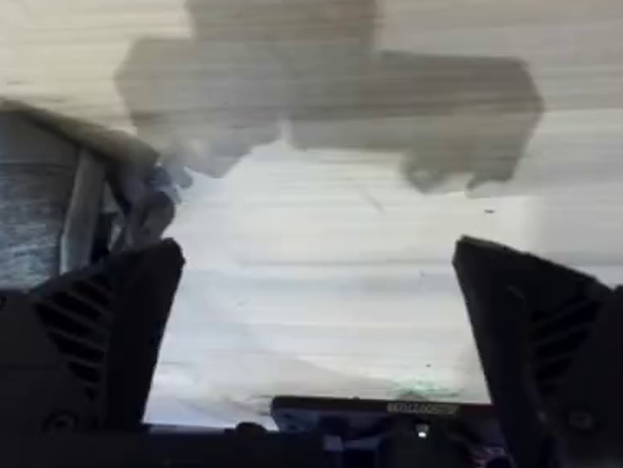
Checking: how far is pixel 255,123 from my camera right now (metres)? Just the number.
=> 0.207
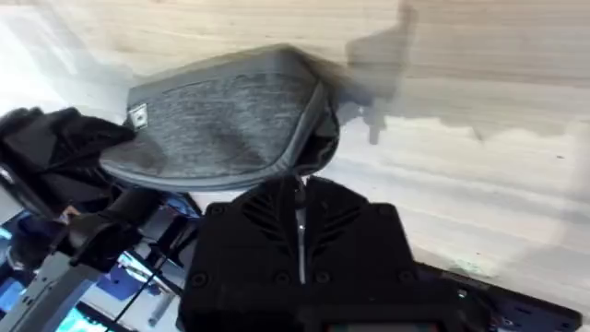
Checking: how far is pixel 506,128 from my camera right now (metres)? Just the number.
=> 0.207
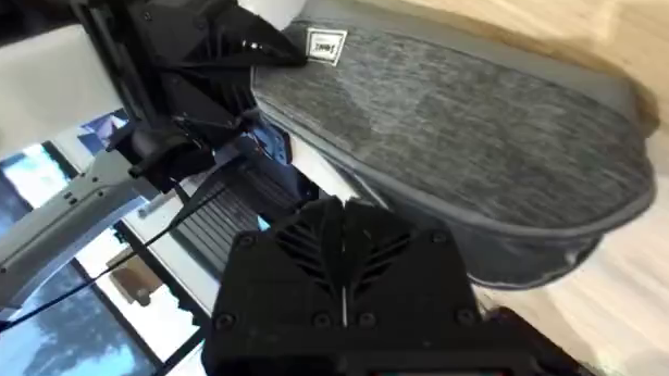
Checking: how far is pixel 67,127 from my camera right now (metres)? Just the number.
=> 0.258
